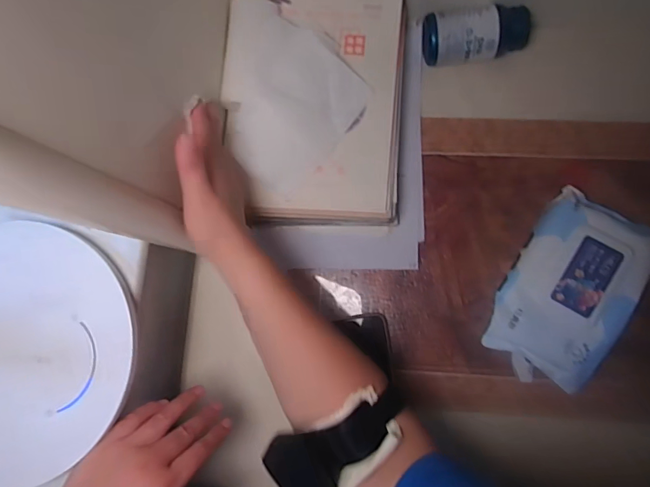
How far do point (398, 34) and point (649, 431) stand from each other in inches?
19.77

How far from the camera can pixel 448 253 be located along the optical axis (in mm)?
487

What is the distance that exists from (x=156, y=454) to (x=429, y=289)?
314mm

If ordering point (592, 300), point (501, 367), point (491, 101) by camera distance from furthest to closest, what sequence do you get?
1. point (491, 101)
2. point (501, 367)
3. point (592, 300)

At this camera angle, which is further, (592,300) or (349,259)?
(349,259)

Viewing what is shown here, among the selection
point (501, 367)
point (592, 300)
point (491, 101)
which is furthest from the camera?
point (491, 101)

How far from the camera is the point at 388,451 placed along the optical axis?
0.31 m

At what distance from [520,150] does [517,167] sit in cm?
2.0

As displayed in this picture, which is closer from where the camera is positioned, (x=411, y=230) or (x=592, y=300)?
(x=592, y=300)

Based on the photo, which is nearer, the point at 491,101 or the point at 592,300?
the point at 592,300

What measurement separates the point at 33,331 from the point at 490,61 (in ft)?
1.77

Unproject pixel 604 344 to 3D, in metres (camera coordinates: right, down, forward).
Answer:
(0.273, 0.099, 0.400)

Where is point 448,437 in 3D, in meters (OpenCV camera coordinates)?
(0.142, 0.221, 0.477)

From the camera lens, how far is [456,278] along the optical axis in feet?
1.58

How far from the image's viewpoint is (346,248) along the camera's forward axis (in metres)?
0.50

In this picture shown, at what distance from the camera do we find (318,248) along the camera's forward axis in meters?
0.50

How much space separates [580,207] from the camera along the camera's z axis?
1.394ft

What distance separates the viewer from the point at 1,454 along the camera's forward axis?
1.178 feet

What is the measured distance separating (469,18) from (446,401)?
430 millimetres

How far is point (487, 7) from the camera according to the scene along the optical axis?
466 millimetres

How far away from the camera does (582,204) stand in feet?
1.41

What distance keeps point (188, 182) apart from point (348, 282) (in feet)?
0.78

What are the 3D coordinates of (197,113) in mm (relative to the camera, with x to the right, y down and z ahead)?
(-113, -117, 384)
